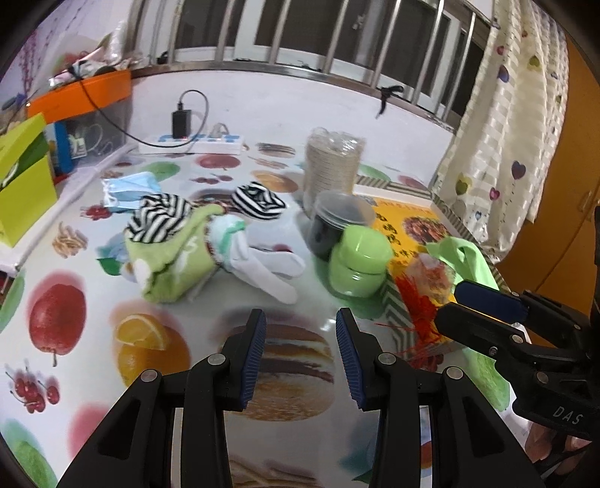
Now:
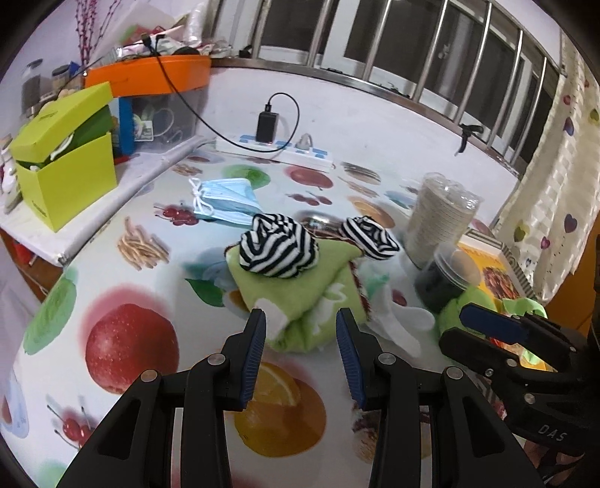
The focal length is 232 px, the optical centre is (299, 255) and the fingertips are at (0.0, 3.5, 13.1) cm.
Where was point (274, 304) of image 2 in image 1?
[144, 261]
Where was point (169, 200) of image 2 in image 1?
[92, 202]
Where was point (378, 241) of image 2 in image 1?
[264, 202]
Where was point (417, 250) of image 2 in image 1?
[311, 205]
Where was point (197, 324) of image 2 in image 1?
[102, 291]
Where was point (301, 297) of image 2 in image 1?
[165, 253]
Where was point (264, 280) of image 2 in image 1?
[145, 247]
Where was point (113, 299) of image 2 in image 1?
[47, 283]
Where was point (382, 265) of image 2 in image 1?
[272, 224]
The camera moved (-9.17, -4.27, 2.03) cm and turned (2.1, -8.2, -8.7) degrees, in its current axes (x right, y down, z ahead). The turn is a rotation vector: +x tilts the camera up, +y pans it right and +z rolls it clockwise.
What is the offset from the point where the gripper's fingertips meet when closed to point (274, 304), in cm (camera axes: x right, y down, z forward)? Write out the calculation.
Same point in image 1: (144, 261)
Lens distortion: too large to triangulate
Depth ~ 16.8 cm
Right of the camera = (x - centre x) * depth / focal length = (274 - 299) * 16.8 / 232 = -1.8 cm
Down from the camera = (y - centre y) * depth / focal length = (304 - 255) * 16.8 / 232 = 3.5 cm
Offset = (right, down, depth) - fingertips = (-1.8, 3.5, 16.8) - (0.0, 3.5, 13.1) = (-1.8, 0.0, 3.7) cm
Would closing now pinch that exact spot? no
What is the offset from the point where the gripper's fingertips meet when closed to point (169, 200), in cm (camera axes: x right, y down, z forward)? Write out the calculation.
Same point in image 1: (92, 202)
Lens distortion: too large to triangulate
Depth ~ 26.5 cm
Right of the camera ~ -17.2 cm
Down from the camera ~ -7.2 cm
Offset = (right, down, depth) - fingertips = (-17.2, -7.2, 26.5) - (0.0, 3.5, 13.1) = (-17.2, -10.7, 13.4) cm
Would closing now pinch that exact spot? no
